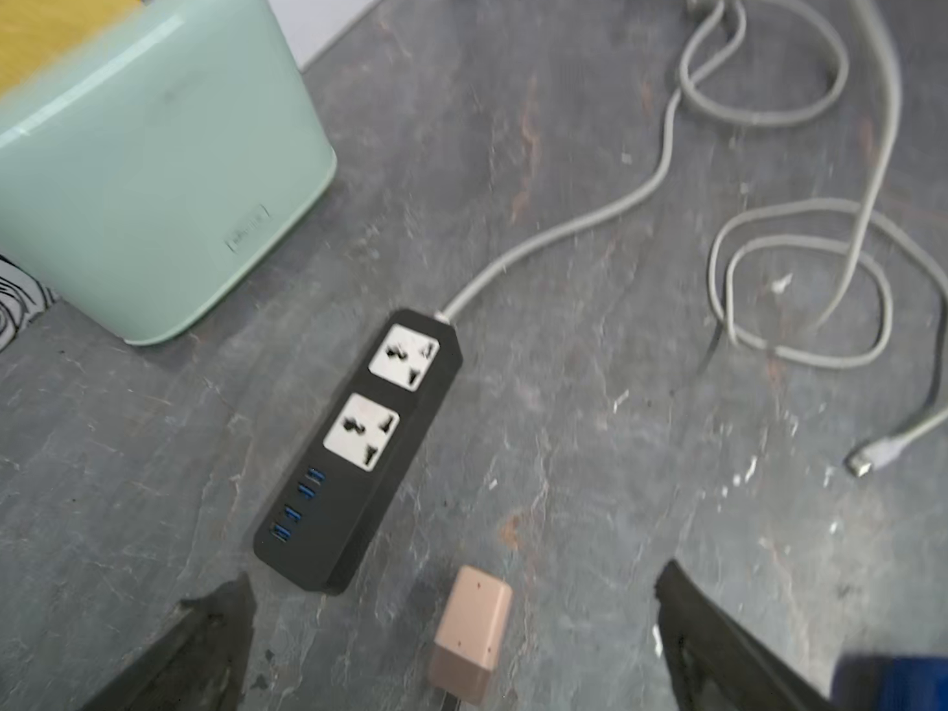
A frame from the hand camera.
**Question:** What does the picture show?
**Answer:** A black power strip with two white sockets and four blue USB ports lies on a grey marbled surface, near a mint green container, a pinkish block and pale cables.

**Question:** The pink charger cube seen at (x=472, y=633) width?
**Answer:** 2.8 cm.

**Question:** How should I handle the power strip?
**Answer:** Grip it by its black body rather than pulling on the cord, and keep it dry.

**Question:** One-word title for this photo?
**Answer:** Electronics

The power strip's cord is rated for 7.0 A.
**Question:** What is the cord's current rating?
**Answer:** 7.0 A

